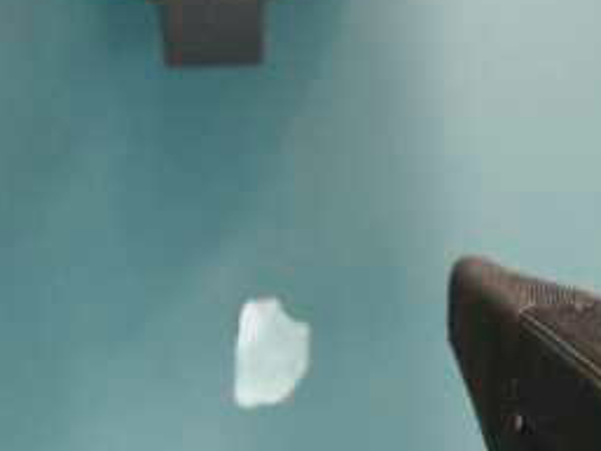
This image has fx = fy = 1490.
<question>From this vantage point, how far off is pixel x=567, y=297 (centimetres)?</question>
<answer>14.5cm</answer>
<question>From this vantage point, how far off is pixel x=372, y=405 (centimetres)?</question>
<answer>24.8cm</answer>
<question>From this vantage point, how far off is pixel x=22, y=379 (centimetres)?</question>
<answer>24.7cm</answer>
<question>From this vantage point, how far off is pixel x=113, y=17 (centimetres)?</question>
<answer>26.7cm</answer>
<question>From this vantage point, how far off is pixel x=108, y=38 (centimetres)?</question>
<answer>26.6cm</answer>
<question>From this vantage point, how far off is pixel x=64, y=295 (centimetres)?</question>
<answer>25.1cm</answer>
